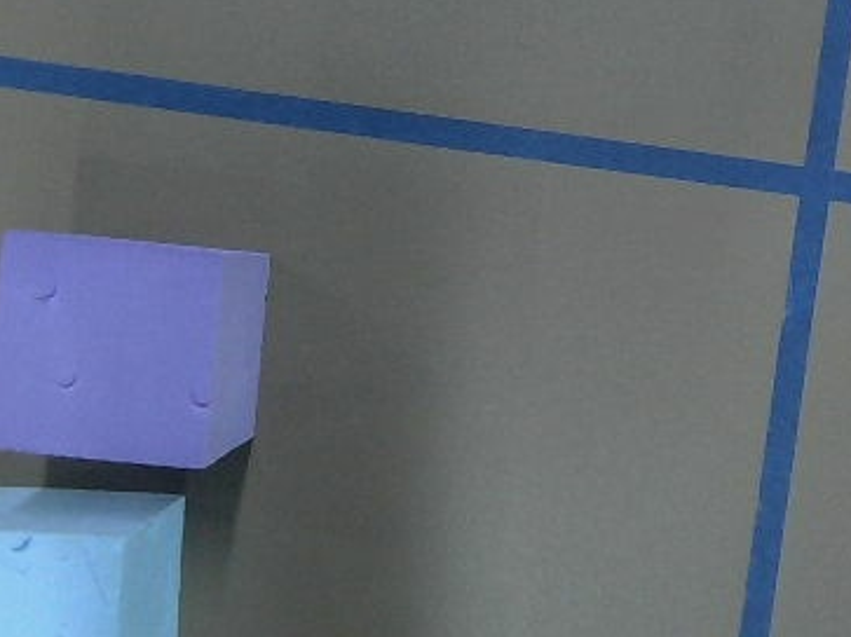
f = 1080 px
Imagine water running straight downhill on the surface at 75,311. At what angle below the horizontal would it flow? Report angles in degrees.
1°
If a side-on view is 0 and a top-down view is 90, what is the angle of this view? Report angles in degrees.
85°
